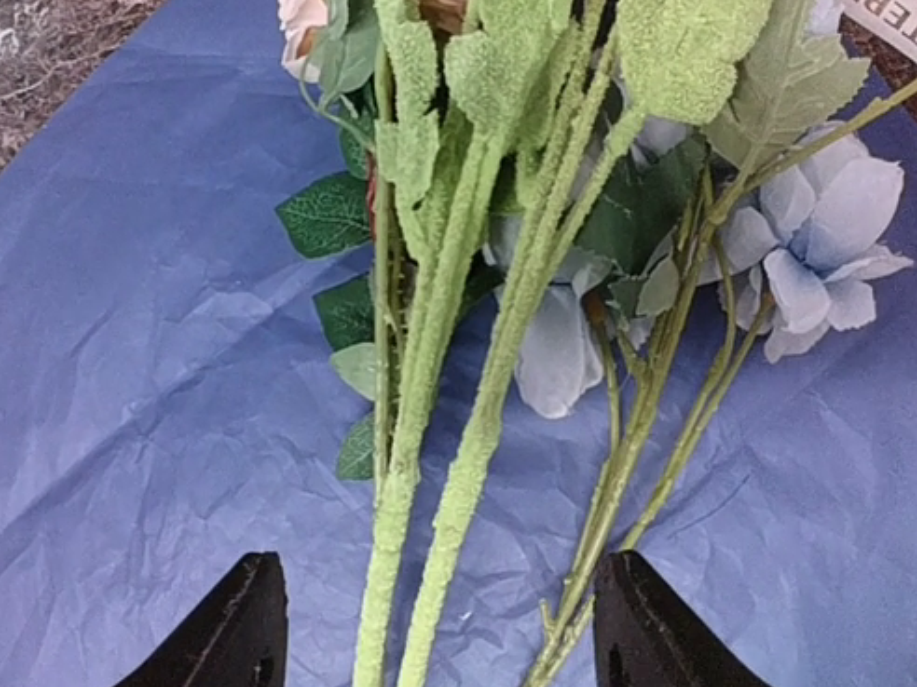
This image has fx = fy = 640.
> Scanning the gripper left-to-right across the camera view, does it line up with the pale blue bloom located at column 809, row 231 after or before crossing where it is now?
a. before
b. after
b.
> In the camera's view, which direction should the gripper travel to reach the pale blue bloom, left or right?
a. left
b. right
b.
> Is the strip of image to the left of the navy paper located at column 105, row 408 narrower than the strip to its right?
a. no
b. yes
b.
